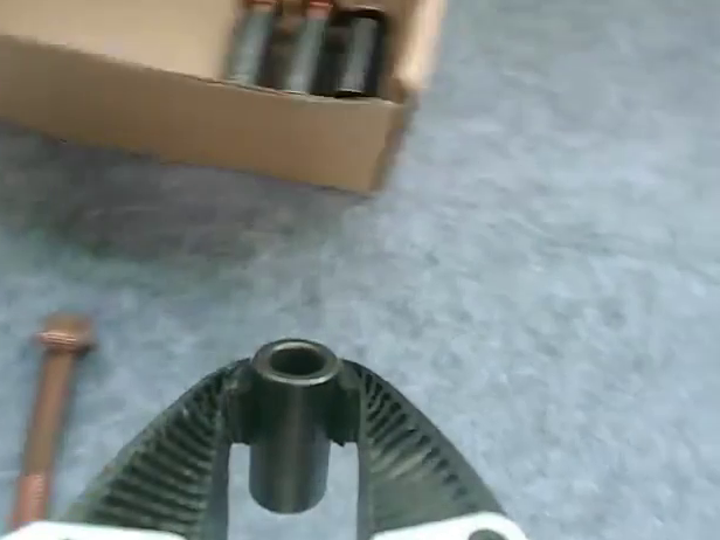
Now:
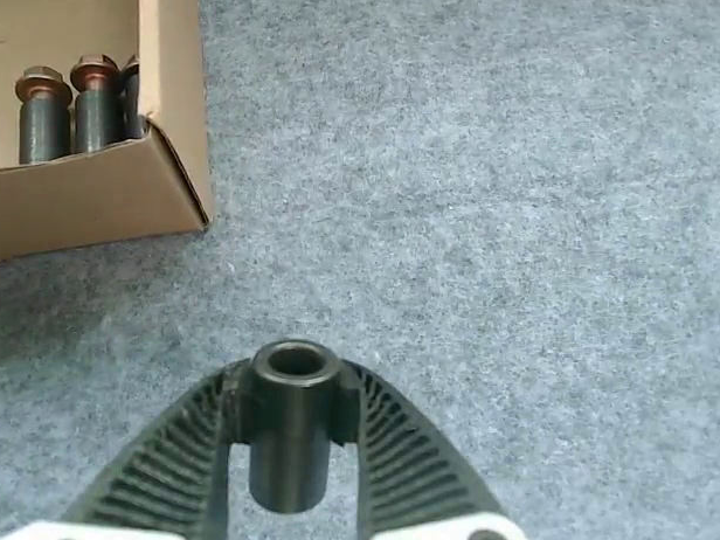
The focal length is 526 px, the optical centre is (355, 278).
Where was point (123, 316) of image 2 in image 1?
[272, 256]
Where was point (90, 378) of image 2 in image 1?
[223, 306]
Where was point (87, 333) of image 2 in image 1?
[234, 262]
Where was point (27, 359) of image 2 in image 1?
[172, 265]
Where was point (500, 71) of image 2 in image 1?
[712, 132]
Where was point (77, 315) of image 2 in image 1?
[229, 238]
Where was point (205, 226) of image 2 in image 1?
[371, 192]
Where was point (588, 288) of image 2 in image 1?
out of view
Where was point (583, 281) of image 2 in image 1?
out of view
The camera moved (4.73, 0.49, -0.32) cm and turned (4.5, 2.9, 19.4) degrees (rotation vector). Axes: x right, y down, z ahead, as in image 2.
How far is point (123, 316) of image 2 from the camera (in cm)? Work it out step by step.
Match in image 1: (272, 256)
Lens distortion: small
With the camera's turn undone = (272, 256) rotated by (-4.5, -2.9, -19.4) degrees = (249, 330)
Parallax in x = 249 - 123 = 126 px
Pixels from centre = 249 - 355 = -106 px
Depth = (focal length * move right - pixels from centre * move ahead) / parallax = (526 * 4.73 - (-106) * (-0.32)) / 126 = (2487.98 - 33.92) / 126 = 2454.06 / 126 = 19.5 cm
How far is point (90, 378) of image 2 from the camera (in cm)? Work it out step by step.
Match in image 1: (223, 306)
Lens distortion: small
With the camera's turn undone = (223, 306) rotated by (-4.5, -2.9, -19.4) degrees = (218, 396)
Parallax in x = 218 - 90 = 128 px
Pixels from centre = 218 - 355 = -137 px
Depth = (focal length * move right - pixels from centre * move ahead) / parallax = (526 * 4.73 - (-137) * (-0.32)) / 128 = (2487.98 - 43.84) / 128 = 2444.14 / 128 = 19.1 cm
